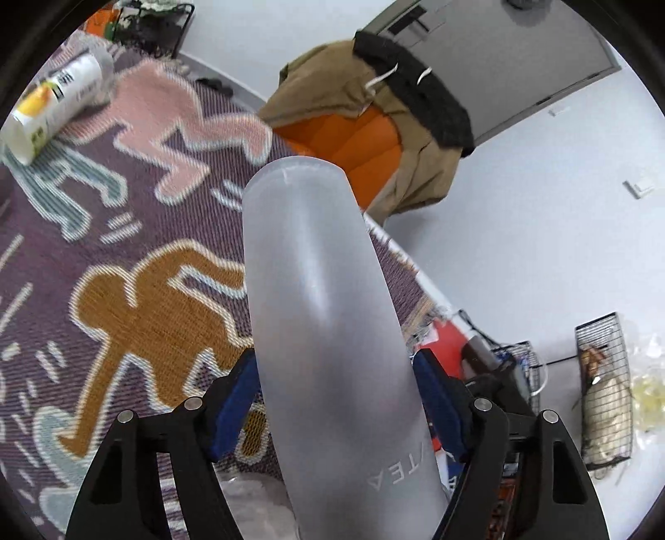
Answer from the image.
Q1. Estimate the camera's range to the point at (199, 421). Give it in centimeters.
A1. Roughly 6.6 cm from the viewpoint.

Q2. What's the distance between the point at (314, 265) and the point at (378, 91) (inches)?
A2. 28.2 in or so.

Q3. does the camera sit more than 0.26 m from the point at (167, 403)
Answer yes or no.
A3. no

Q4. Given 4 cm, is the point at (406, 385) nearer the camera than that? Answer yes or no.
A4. no

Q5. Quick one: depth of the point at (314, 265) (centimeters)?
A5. About 10.6 cm.

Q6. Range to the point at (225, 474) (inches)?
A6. 5.1 in from the camera.

